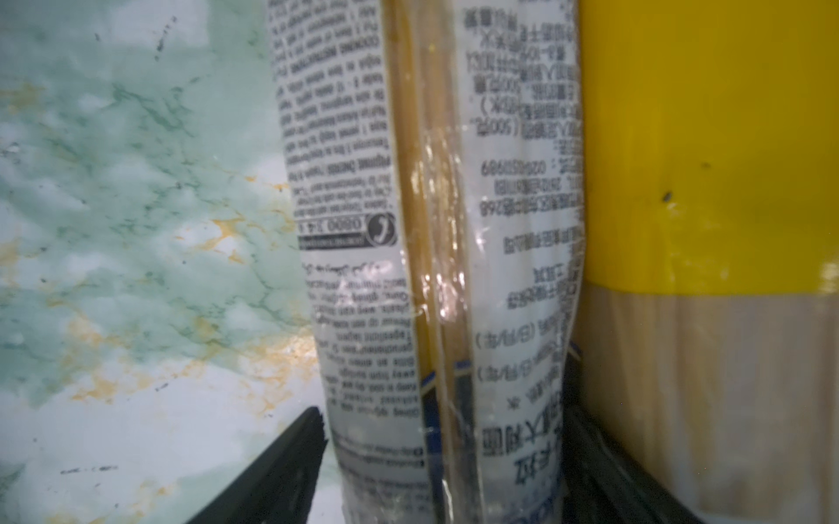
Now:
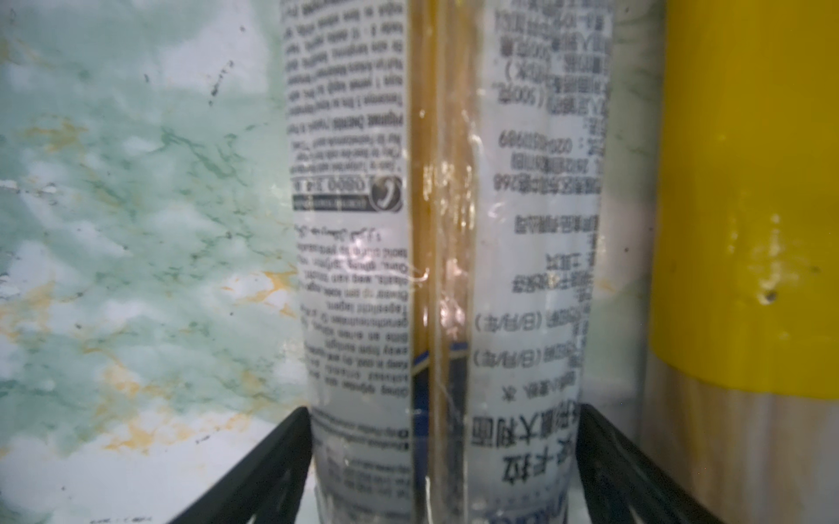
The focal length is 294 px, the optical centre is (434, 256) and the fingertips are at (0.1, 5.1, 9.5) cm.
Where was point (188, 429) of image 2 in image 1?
[148, 377]
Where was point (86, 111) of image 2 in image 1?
[44, 71]
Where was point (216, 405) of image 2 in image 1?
[173, 352]
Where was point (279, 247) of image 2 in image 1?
[225, 195]
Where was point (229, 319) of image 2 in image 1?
[182, 268]
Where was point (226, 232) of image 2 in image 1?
[176, 183]
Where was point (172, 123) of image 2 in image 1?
[122, 79]
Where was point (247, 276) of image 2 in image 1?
[197, 225]
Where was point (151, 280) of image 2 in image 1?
[109, 232]
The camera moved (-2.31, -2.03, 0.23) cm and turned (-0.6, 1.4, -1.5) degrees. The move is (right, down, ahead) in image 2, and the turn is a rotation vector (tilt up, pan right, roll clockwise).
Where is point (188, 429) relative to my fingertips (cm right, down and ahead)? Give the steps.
Match in image 1: (148, 377)
Lens distortion: small
With the camera's turn undone = (148, 377) rotated by (0.6, -1.4, 1.5) degrees = (132, 369)
Parallax in y = 369 - 429 = -60 px
Pixels from centre = 369 - 256 = 113 px
Depth = (focal length * move down - pixels from centre * move ahead) / parallax = (294 * (-2.03) - 113 * 0.23) / (-60) = (-596.82 - 25.99) / (-60) = -622.81 / (-60) = 10.4 cm
Right of the camera ~ -8.8 cm
Down from the camera ~ 5.7 cm
Offset = (right, down, depth) - fingertips = (-8.8, 5.7, 10.4) - (0.1, 5.1, 9.5) = (-8.9, 0.6, 0.9) cm
If I closed now, would that point be between the fingertips? no
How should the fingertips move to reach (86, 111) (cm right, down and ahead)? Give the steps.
Match in image 1: (44, 71)
Lens distortion: small
With the camera's turn undone = (44, 71) rotated by (0.6, -1.4, 1.5) degrees = (26, 50)
Parallax in y = 50 - 111 = -61 px
Pixels from centre = 50 - 256 = -206 px
Depth = (focal length * move down - pixels from centre * move ahead) / parallax = (294 * (-2.03) - (-206) * 0.23) / (-61) = (-596.82 - (-47.38)) / (-61) = -549.44 / (-61) = 9.0 cm
Right of the camera ~ -10.7 cm
Down from the camera ~ -4.2 cm
Offset = (right, down, depth) - fingertips = (-10.7, -4.2, 9.0) - (0.1, 5.1, 9.5) = (-10.8, -9.3, -0.5) cm
If I closed now, would that point be between the fingertips? no
